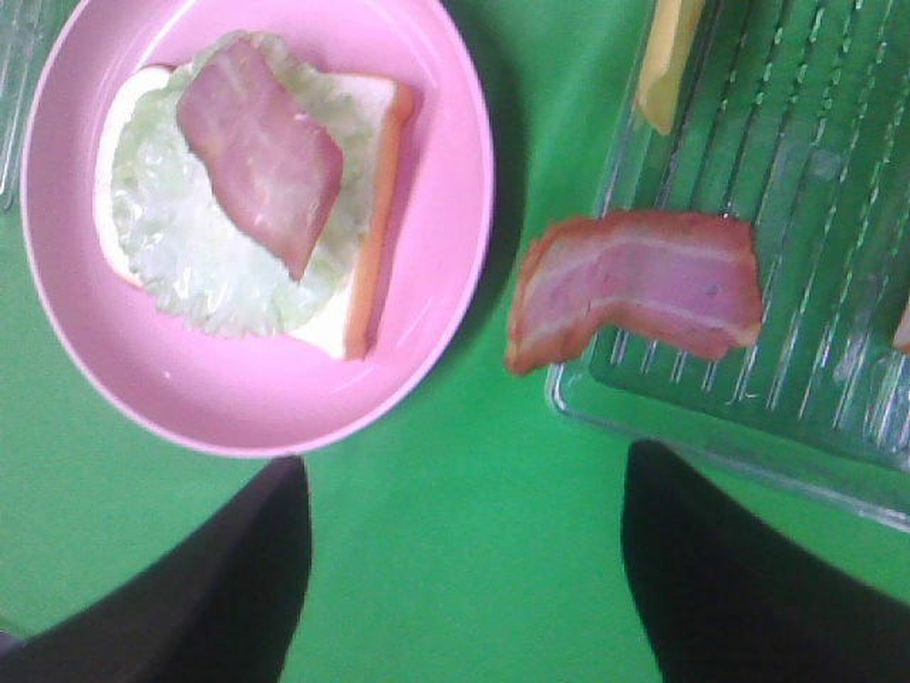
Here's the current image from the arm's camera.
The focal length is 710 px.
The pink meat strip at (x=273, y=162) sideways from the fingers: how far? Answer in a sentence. The side offset from the fingertips to the pink meat strip at (x=273, y=162) works out to 5.7 centimetres to the left.
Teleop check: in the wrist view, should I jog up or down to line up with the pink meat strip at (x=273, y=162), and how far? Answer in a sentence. The gripper's vertical error to the pink meat strip at (x=273, y=162), expressed in its own frame, is 3.6 centimetres up.
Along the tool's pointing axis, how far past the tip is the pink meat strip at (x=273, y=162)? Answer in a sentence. Along the gripper's pointing direction, the pink meat strip at (x=273, y=162) lies ahead of the fingertips by 13.7 centimetres.
